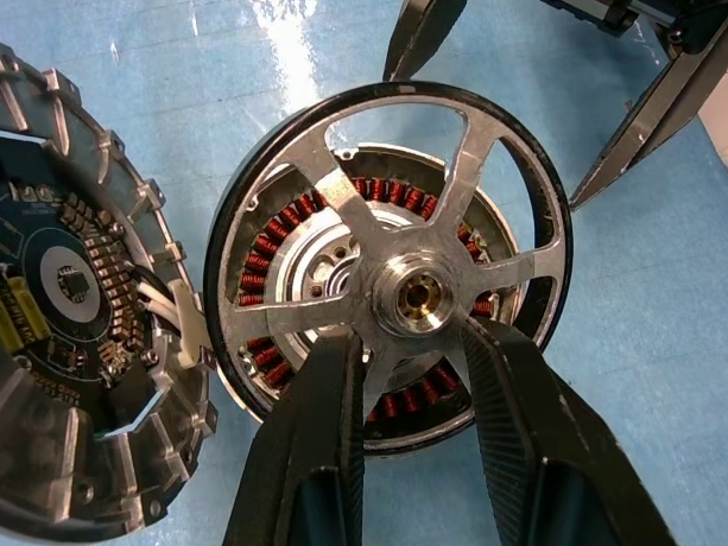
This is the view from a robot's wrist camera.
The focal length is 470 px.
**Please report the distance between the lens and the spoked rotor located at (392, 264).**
Approximately 10 cm.

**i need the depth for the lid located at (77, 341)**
Approximately 9 cm.

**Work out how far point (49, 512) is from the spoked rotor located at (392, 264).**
Approximately 7 cm.

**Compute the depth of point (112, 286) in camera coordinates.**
Approximately 11 cm.

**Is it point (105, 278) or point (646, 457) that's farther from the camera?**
Point (646, 457).

